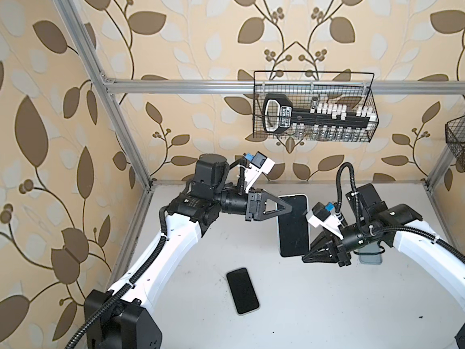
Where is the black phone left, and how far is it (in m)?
(243, 293), 0.920 m
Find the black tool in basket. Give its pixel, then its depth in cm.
(279, 114), 84.7 cm
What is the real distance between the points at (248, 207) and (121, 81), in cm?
65.3
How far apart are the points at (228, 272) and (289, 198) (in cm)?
41.5
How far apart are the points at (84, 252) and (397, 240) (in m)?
0.856
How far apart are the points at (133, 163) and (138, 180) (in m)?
0.091
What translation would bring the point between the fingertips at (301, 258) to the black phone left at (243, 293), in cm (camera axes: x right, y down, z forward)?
-15.8, 13.7, 20.2
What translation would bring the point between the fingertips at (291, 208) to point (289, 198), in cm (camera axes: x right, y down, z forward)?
-0.5, -2.4, 0.1
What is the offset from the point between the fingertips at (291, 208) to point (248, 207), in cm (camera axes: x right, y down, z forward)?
-9.3, -0.1, -4.8
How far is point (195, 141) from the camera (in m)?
1.109
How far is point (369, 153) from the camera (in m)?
1.157
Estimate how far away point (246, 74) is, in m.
0.922
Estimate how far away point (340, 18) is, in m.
0.798
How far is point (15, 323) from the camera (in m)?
0.646
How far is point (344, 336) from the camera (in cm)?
85.2
